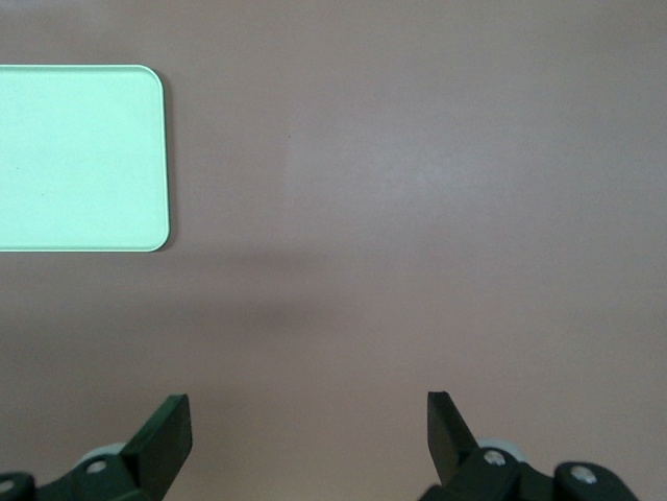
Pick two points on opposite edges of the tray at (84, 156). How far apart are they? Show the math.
Physical size ≈ 26.5 cm
Edge pixels: (84, 66), (84, 249)
Size in the image = 249 − 66 = 183 px
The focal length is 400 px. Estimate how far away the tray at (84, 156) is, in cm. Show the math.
Depth = focal length × physical size ÷ size in the image = 400 × 26.5 ÷ 183 = 57.9 cm
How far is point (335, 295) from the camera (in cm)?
60.7
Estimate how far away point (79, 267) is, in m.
0.608
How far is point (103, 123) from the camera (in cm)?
58.0
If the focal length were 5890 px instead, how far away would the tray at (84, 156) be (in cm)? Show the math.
Depth = focal length × physical size ÷ size in the image = 5890 × 26.5 ÷ 183 = 852.9 cm
